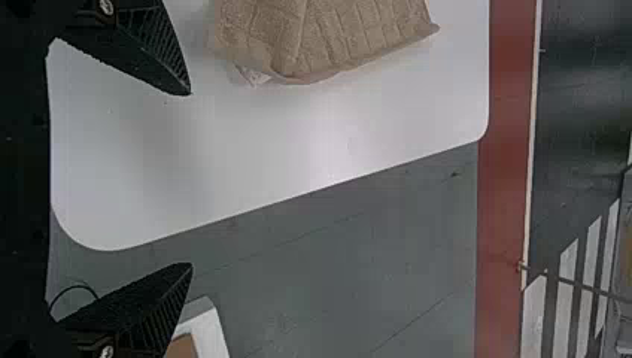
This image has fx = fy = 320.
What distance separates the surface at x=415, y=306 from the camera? 1.95 metres
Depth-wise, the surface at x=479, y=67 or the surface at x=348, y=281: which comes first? the surface at x=479, y=67
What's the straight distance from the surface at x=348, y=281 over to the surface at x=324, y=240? 0.28 metres
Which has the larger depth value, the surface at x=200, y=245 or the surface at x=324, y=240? the surface at x=324, y=240
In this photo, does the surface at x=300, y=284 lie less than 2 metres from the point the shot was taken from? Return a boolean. true
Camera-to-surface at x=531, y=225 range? 2.92 metres
